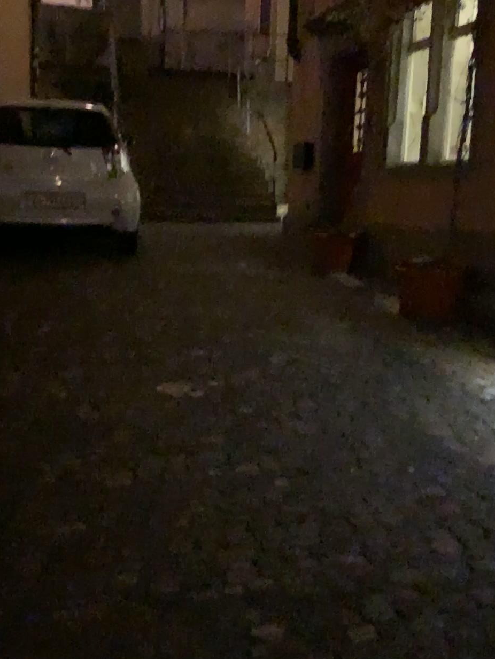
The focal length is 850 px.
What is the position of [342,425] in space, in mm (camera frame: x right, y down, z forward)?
(439, 443, 3900)

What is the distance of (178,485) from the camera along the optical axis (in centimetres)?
323

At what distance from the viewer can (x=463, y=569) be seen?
263 centimetres

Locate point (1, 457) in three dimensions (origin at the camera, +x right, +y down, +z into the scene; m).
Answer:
(-1.01, 0.52, 3.45)

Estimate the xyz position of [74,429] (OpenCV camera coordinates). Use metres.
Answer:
(-0.77, 0.45, 3.77)

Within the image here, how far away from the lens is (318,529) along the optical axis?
2.90m

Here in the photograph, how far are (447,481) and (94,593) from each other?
1505 millimetres

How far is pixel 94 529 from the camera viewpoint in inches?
113

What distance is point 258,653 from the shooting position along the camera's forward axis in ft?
7.18

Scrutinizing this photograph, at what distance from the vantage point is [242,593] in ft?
8.17

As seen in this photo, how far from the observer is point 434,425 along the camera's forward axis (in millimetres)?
3928

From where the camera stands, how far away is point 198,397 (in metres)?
4.23

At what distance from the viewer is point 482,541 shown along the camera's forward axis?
2.82 m
